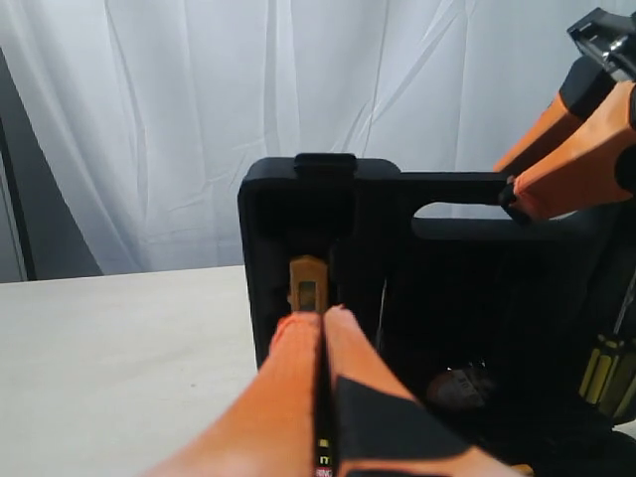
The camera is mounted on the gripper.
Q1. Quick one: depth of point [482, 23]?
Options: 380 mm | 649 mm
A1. 649 mm

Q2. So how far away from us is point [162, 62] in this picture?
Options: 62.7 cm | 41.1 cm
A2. 62.7 cm

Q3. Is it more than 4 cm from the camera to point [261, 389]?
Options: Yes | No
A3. Yes

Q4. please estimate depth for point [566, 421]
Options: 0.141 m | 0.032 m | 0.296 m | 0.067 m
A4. 0.296 m

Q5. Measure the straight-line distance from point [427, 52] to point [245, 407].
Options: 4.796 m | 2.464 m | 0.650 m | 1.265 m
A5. 0.650 m

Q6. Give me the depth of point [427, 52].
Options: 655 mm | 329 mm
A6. 655 mm

